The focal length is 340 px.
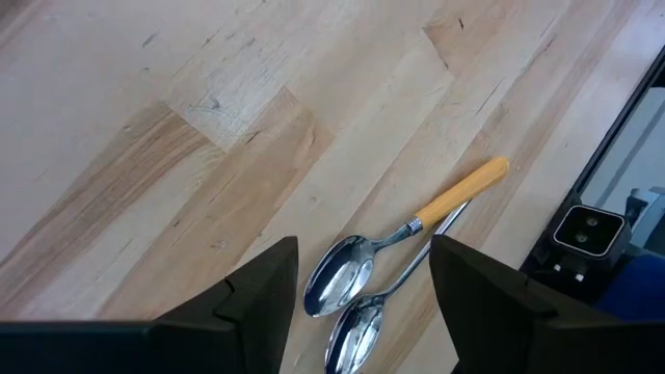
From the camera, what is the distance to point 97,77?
5.73 inches

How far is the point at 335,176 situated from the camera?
8.19 inches

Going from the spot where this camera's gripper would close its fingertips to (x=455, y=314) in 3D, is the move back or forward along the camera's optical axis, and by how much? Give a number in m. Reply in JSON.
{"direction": "back", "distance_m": 0.022}

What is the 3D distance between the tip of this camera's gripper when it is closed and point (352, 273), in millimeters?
103

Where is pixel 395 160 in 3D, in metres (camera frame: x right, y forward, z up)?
(0.040, 0.226, 0.020)

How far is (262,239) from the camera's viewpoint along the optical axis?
195 millimetres

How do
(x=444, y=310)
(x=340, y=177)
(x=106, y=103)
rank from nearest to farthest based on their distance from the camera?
(x=444, y=310)
(x=106, y=103)
(x=340, y=177)

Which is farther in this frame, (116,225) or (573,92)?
(573,92)

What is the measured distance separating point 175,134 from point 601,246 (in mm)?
333

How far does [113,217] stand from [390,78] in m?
0.172

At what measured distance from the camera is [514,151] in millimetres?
280

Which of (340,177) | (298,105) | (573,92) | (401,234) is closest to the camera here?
(298,105)

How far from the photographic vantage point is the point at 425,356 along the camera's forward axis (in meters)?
0.281

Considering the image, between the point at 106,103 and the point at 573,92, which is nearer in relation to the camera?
the point at 106,103

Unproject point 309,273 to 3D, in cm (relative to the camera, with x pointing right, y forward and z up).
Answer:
(-1.7, 21.3, -5.3)

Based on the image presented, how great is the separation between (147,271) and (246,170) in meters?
0.072

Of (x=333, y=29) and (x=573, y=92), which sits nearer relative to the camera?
(x=333, y=29)

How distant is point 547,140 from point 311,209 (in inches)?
9.03

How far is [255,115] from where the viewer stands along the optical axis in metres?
0.179

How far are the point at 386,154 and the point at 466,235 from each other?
10.8 cm

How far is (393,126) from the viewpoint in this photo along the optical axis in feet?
0.722

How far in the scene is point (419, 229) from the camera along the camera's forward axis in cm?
23.2

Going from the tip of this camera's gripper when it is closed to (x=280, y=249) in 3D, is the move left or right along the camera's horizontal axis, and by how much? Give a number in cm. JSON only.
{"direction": "left", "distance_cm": 2.5}

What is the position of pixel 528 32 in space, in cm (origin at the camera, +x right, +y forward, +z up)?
(15.1, 26.0, 12.3)

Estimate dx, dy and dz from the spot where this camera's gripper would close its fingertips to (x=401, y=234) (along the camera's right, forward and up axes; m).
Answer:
(0.035, 0.122, -0.011)

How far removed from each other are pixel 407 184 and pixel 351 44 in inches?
3.90

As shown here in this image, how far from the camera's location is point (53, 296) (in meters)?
0.154
